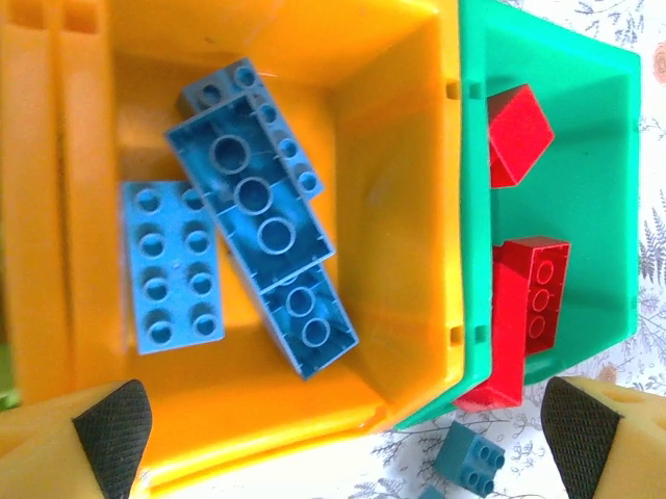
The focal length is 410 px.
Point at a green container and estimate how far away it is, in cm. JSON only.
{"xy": [593, 208], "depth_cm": 21.9}
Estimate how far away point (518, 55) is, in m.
0.176
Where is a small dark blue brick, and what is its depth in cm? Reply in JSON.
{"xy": [470, 455], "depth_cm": 23.9}
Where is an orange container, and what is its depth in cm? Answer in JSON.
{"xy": [406, 208], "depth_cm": 16.1}
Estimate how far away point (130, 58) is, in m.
0.158
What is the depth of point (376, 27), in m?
0.148
